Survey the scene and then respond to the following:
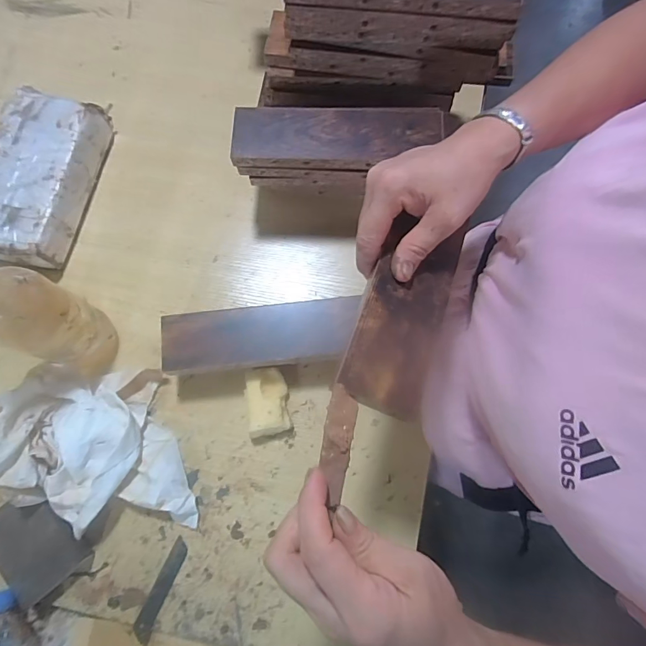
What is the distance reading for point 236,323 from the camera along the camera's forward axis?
1.447ft

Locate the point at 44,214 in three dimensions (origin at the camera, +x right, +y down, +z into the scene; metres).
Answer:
(-0.318, -0.123, 0.479)

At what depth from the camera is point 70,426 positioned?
1.412 feet

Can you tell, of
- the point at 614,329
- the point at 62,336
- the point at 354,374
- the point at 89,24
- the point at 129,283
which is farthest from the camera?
the point at 89,24

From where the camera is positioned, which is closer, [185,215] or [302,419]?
[302,419]

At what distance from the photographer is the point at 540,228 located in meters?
0.28

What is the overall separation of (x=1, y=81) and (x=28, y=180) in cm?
22.4

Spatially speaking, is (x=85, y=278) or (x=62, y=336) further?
(x=85, y=278)

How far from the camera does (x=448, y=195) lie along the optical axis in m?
0.29

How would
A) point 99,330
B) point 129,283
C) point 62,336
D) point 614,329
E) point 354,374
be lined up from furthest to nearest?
point 129,283
point 99,330
point 62,336
point 354,374
point 614,329

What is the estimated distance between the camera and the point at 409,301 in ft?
1.00

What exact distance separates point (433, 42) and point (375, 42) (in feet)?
0.18

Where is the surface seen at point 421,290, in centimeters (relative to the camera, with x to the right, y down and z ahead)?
(7.3, -2.4, 31.0)

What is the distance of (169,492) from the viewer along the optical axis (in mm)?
439

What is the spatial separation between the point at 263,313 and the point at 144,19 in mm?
510

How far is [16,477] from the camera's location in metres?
0.40

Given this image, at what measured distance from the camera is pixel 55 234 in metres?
0.50

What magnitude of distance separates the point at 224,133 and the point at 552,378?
502 millimetres

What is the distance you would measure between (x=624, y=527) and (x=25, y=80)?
809mm

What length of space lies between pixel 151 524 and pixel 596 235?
0.48 m

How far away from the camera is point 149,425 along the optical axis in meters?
0.48

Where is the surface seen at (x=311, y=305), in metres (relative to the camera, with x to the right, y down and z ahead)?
(-0.012, -0.019, 0.450)

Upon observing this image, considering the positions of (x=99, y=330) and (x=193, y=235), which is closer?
(x=99, y=330)
